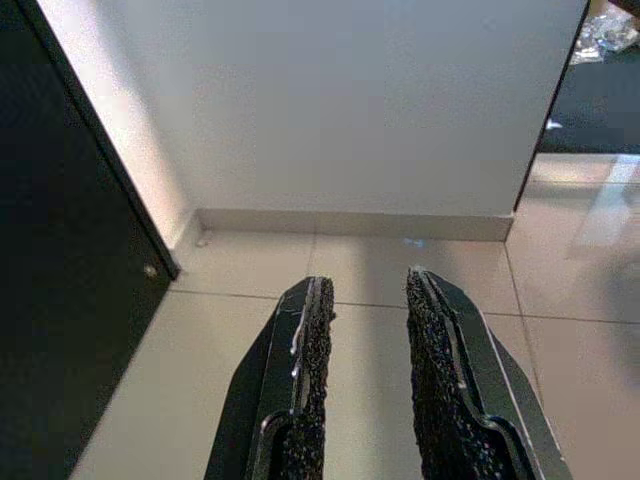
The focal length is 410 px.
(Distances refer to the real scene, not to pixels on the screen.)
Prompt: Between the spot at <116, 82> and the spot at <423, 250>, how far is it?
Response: Roughly 85.9 centimeters.

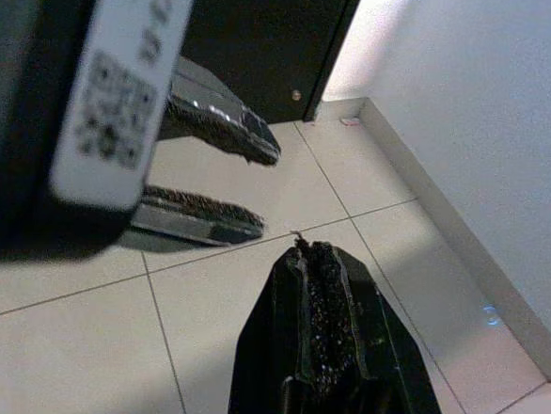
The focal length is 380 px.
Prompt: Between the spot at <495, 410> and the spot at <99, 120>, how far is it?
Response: Roughly 102.9 centimeters.

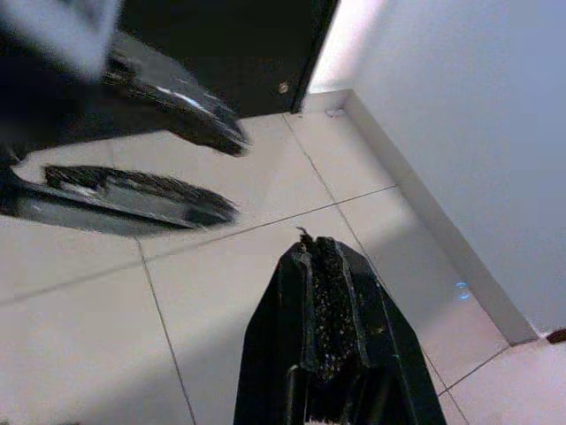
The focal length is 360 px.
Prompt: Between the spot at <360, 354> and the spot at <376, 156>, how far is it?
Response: Roughly 117.0 centimeters.

